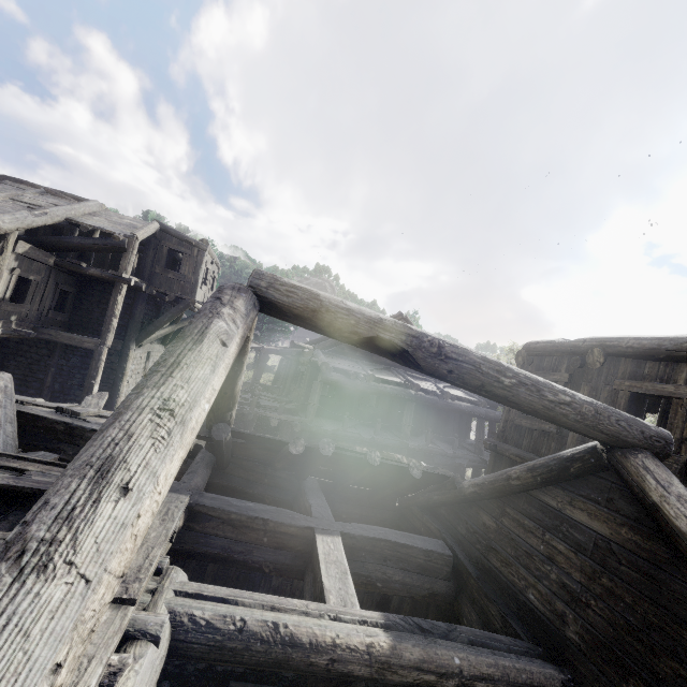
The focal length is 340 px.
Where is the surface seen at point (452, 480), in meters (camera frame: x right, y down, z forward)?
(2.01, 2.52, 6.34)

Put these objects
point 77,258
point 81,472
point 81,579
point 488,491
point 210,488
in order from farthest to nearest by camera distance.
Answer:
point 77,258
point 210,488
point 488,491
point 81,472
point 81,579

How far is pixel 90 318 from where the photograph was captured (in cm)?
1527

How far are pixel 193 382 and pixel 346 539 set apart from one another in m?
4.30

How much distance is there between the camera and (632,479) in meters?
3.68

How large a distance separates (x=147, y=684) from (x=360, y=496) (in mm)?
5840

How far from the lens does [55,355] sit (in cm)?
1483

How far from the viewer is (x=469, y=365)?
145 inches

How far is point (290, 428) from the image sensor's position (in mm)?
17281

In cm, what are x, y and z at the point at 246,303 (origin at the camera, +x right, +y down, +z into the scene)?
(-91, -38, 322)

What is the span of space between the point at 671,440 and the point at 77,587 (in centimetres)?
542

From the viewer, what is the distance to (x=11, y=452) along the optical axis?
4434 millimetres

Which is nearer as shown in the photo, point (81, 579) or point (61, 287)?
point (81, 579)

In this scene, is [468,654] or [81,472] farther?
[468,654]

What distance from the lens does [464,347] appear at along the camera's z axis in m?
3.77

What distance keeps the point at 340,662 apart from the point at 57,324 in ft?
54.9

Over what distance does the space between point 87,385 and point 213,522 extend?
11.4 metres

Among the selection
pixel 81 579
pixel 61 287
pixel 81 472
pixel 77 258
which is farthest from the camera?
pixel 77 258

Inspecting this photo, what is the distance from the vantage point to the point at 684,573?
10.2 feet

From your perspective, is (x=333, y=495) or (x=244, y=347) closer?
(x=244, y=347)

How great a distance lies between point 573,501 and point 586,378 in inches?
165

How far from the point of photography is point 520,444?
8.68 meters

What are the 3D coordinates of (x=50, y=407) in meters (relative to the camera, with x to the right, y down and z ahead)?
(-6.28, 1.37, 7.38)
